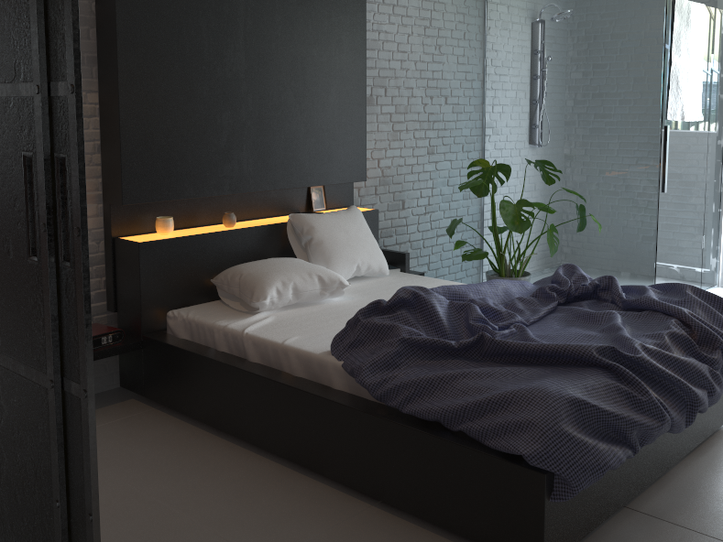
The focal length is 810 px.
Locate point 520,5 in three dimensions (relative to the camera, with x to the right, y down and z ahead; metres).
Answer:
(1.16, -1.93, 5.75)

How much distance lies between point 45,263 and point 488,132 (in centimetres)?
457

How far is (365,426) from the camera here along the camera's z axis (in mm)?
2893

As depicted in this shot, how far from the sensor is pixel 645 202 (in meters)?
5.36

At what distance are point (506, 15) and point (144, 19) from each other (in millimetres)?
3067

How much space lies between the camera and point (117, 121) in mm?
3714

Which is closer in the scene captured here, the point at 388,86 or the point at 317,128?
the point at 317,128

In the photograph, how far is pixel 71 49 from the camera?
1.85m

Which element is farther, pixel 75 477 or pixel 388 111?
pixel 388 111

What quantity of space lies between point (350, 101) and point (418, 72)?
92cm

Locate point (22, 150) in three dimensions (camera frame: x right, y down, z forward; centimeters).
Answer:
(-86, -31, 204)

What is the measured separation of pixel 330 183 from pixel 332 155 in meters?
0.17

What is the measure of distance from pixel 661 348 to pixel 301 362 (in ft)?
4.44

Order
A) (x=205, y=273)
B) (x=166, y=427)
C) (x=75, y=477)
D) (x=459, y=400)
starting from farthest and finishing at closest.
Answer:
(x=205, y=273)
(x=166, y=427)
(x=459, y=400)
(x=75, y=477)

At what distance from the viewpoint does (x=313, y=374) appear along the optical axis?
10.5ft

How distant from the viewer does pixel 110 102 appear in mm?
3737

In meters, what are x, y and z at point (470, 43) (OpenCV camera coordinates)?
(0.81, -1.69, 5.88)

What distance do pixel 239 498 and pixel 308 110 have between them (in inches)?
91.7

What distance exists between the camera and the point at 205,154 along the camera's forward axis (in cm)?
408

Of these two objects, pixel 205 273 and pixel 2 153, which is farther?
pixel 205 273

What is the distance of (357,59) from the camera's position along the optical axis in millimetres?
4779

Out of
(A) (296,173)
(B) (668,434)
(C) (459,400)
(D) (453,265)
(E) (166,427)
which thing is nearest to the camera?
(C) (459,400)

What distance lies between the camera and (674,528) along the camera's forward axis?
2763 mm
